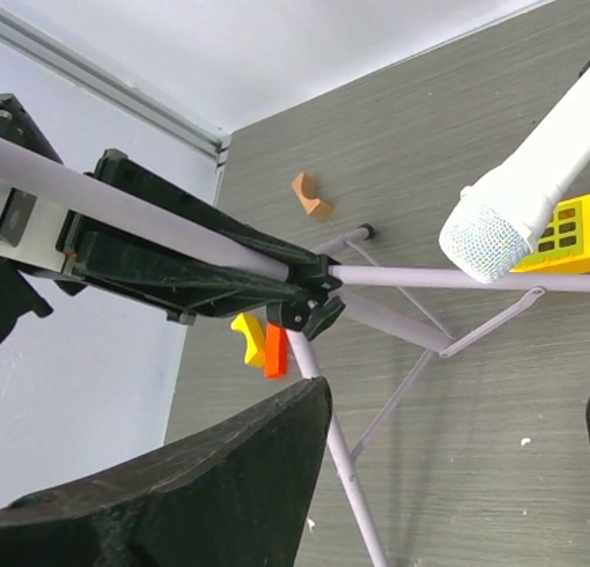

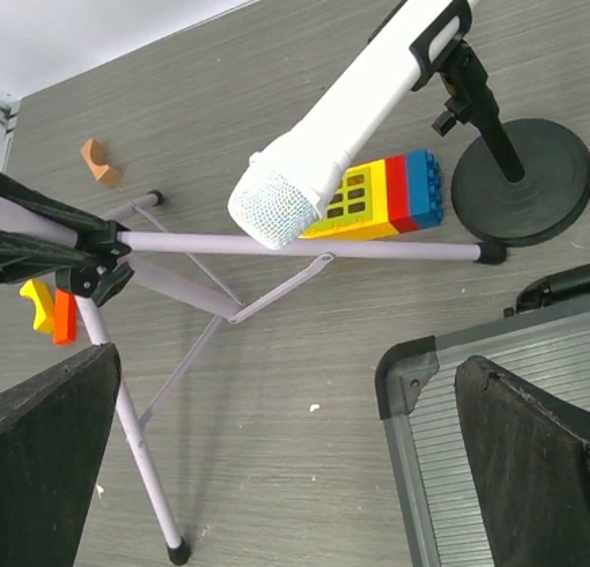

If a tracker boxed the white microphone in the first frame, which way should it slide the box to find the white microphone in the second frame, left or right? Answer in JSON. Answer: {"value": "left"}
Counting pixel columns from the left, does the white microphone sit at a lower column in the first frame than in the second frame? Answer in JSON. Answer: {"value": "no"}
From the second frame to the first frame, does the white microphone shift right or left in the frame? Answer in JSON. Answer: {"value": "right"}
